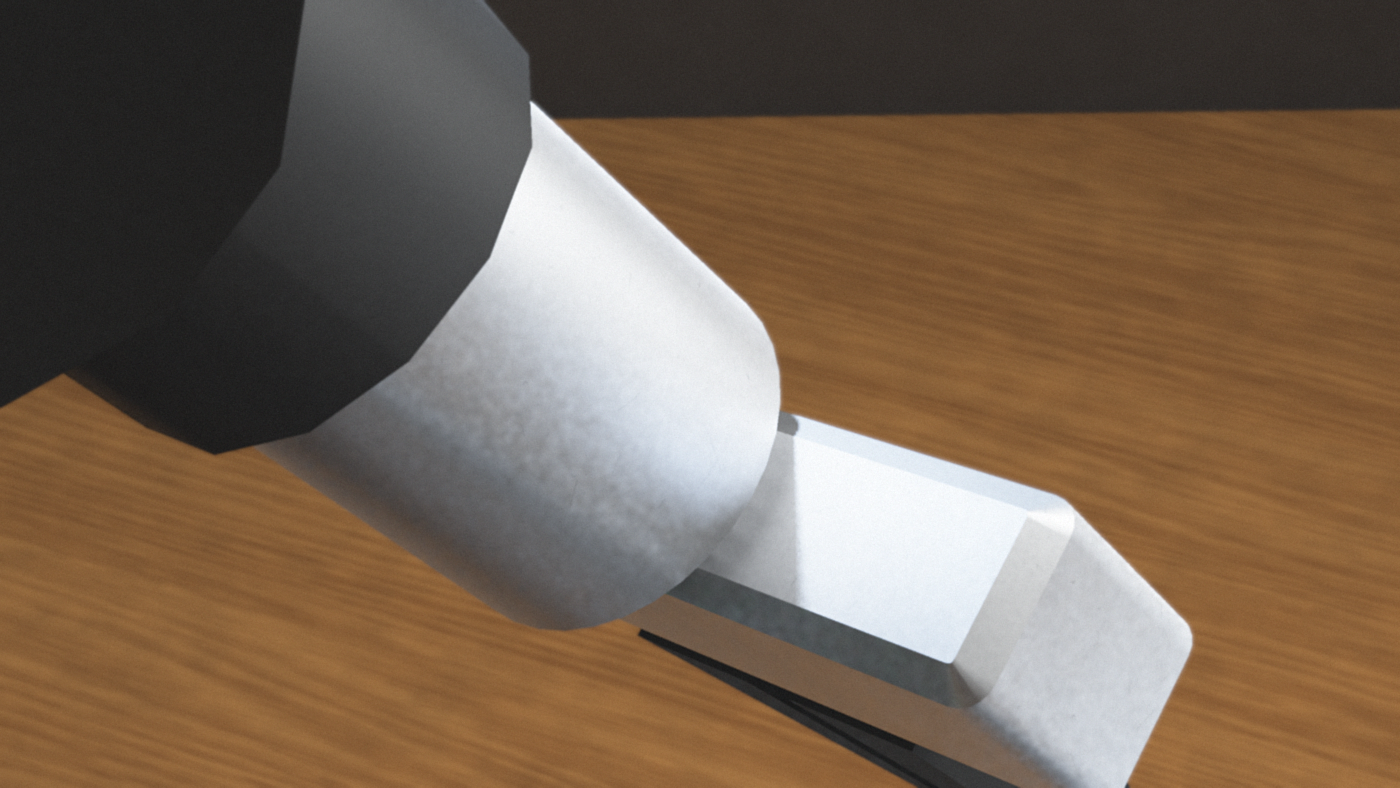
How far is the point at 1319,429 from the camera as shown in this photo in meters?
2.467

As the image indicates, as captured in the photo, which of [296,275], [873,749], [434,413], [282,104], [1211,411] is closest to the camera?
[282,104]

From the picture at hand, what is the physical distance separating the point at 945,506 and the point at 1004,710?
2.5 cm

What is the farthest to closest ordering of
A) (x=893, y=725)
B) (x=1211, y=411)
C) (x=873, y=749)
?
(x=1211, y=411) → (x=873, y=749) → (x=893, y=725)

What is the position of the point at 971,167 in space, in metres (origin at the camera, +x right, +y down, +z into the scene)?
(0.326, -0.272, 2.839)

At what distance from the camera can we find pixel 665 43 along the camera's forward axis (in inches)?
111.95

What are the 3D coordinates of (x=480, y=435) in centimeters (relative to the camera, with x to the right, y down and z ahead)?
(-2.4, 0.5, 25.9)

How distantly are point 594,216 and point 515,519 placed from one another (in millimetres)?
36

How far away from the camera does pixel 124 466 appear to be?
93.72 inches

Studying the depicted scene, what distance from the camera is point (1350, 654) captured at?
221.0 cm

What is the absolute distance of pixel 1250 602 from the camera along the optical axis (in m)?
2.262

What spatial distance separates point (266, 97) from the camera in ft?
0.645

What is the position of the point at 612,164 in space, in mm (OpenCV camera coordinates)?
(-105, -274, 2827)

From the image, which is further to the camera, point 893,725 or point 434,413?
point 893,725

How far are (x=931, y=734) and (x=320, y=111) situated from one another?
11.5 cm

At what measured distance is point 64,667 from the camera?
7.090ft

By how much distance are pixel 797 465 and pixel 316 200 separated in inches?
3.26

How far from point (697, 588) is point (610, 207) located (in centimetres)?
5.1

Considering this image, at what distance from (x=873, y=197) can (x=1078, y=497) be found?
558 mm

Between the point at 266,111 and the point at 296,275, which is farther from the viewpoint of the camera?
the point at 296,275

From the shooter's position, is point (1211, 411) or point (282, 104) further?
point (1211, 411)

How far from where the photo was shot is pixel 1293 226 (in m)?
2.757

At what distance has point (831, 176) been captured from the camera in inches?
110.93
